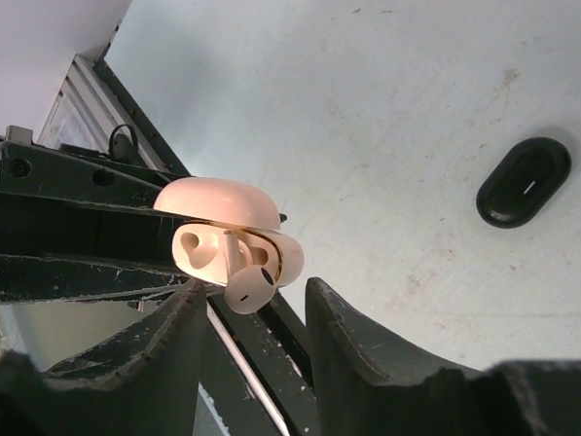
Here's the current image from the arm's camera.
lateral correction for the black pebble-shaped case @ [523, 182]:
right
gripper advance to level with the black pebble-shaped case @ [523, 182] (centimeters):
12.2
